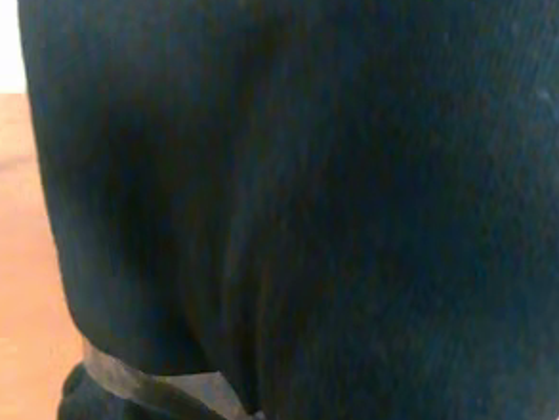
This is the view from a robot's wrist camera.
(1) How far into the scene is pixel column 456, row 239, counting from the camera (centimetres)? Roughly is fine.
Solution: 7 centimetres
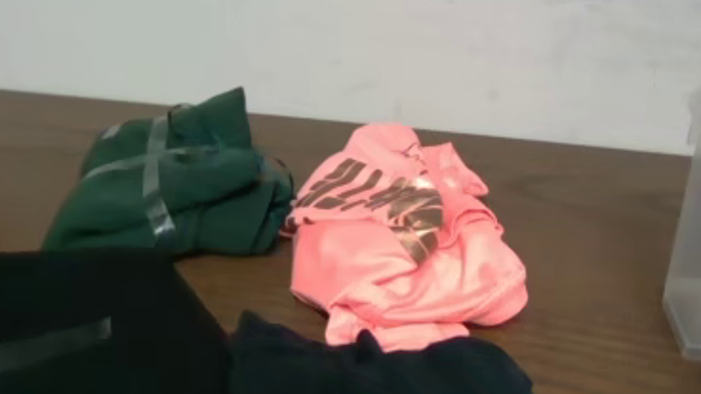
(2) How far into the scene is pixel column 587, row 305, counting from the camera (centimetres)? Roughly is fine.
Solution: 38 centimetres
